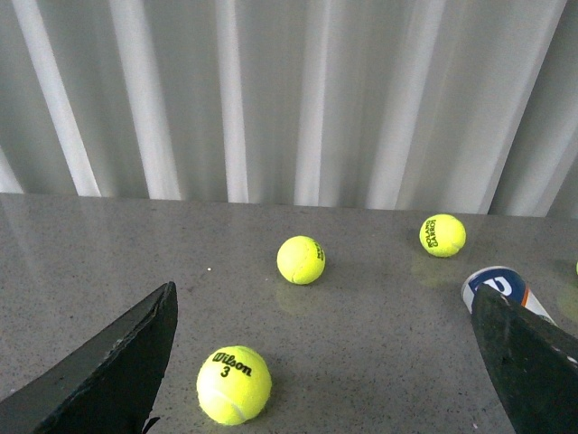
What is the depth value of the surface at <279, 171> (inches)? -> 28 inches
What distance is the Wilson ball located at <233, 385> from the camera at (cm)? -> 31 centimeters
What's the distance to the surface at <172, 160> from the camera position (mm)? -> 660 millimeters
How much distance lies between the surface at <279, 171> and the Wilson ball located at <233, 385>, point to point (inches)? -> 18 inches
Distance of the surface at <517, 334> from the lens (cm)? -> 8 centimeters
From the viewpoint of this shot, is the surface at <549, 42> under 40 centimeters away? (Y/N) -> N
